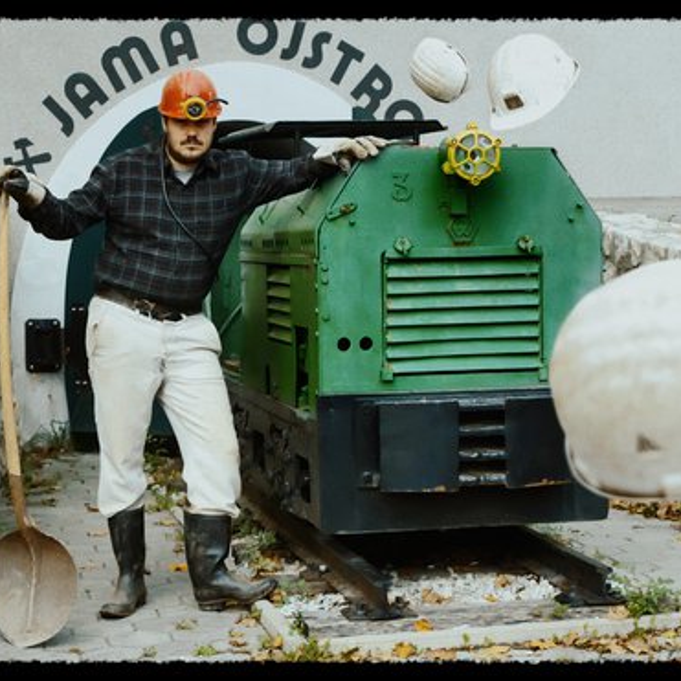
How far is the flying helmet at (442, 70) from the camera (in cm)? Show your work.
Opposite edges: (439, 38), (439, 103)
Actual size ≈ 27.4 cm
Size in pixels = 103 − 38 = 65 px
Focal length ≈ 1560 px
Depth = focal length × actual size / size in pixels = 1560 × 27.4 / 65 = 657.6 cm
